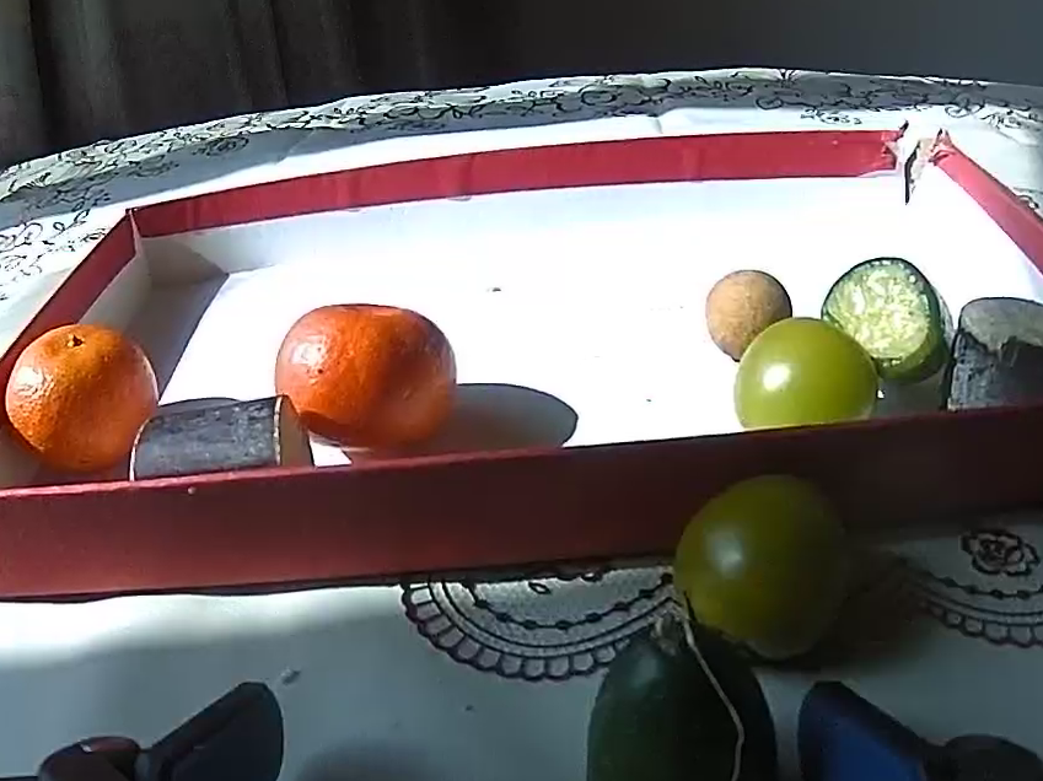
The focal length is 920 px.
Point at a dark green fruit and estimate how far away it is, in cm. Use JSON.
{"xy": [684, 739], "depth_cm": 12.7}
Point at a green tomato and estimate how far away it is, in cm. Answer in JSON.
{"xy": [800, 373], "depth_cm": 20.3}
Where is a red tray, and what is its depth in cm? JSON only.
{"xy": [581, 501], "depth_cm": 18.4}
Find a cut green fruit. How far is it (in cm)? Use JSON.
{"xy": [882, 302], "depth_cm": 22.3}
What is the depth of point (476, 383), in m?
0.258
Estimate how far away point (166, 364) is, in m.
0.282
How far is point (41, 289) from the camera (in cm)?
35.8
